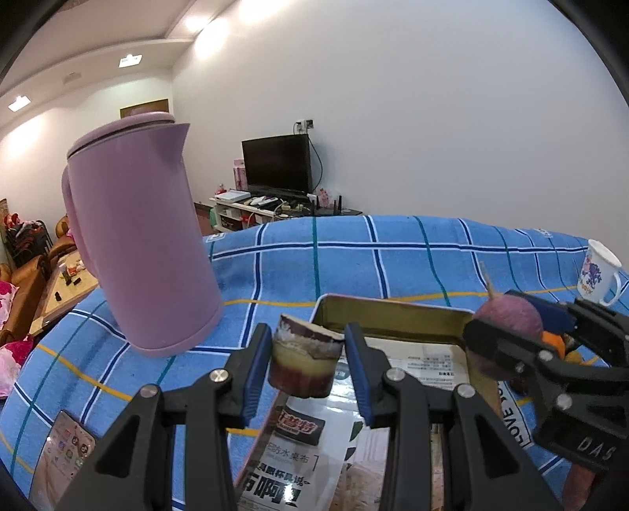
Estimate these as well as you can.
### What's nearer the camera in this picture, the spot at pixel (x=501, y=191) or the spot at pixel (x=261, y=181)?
The spot at pixel (x=501, y=191).

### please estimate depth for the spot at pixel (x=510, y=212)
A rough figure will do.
About 90 centimeters.

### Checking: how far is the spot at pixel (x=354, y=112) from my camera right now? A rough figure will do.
About 127 centimeters.

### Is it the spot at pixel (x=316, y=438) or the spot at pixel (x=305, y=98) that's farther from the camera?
The spot at pixel (x=305, y=98).

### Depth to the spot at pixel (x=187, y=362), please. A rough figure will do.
About 20 centimeters.

